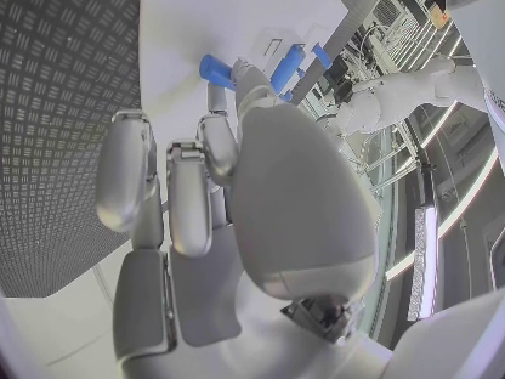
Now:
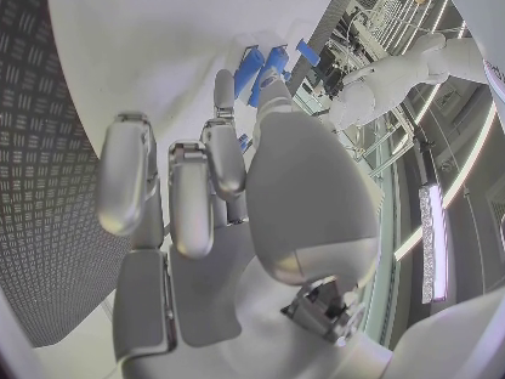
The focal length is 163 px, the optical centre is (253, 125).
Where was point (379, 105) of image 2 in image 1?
[384, 116]
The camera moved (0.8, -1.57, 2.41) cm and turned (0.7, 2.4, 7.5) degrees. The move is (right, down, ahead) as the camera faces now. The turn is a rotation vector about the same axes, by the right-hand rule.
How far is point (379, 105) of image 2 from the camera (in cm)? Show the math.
Match in image 1: (384, 116)
Lens distortion: too large to triangulate
Depth ~ 33.0 cm
